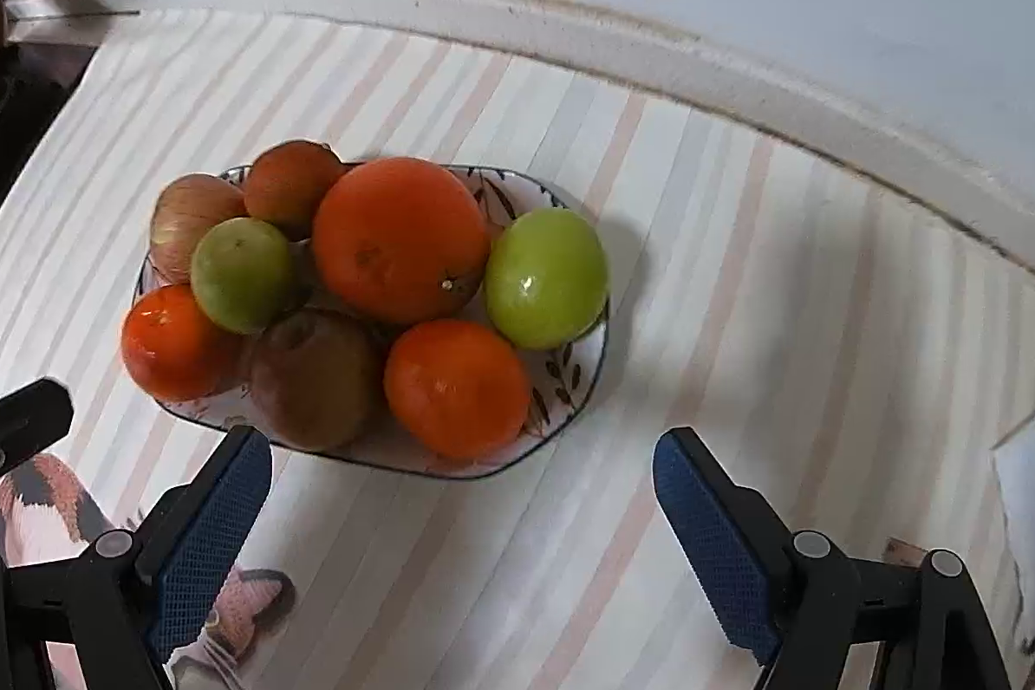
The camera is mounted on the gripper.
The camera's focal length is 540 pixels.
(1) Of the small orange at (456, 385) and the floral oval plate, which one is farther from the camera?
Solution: The floral oval plate.
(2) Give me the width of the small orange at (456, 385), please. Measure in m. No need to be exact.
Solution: 0.06 m.
